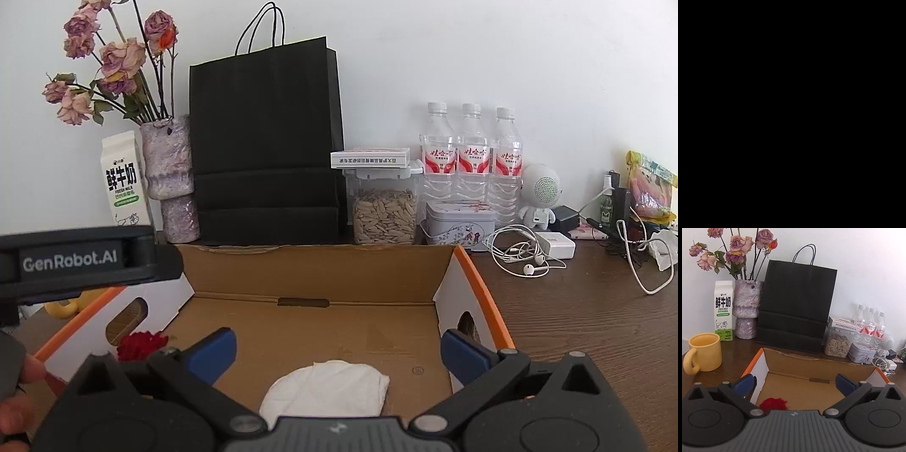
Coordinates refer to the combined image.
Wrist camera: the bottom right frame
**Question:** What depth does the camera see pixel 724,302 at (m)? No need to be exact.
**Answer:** Somewhere near 0.41 m.

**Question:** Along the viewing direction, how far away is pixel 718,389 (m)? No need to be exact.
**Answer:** Approximately 0.08 m.

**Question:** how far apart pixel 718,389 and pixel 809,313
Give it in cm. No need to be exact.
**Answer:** Around 41 cm.

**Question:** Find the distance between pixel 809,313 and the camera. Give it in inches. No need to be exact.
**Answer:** Pixel 809,313 sits about 18 in away.

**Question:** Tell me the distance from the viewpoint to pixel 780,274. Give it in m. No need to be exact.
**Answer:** Roughly 0.42 m.

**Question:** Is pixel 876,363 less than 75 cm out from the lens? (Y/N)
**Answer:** Y

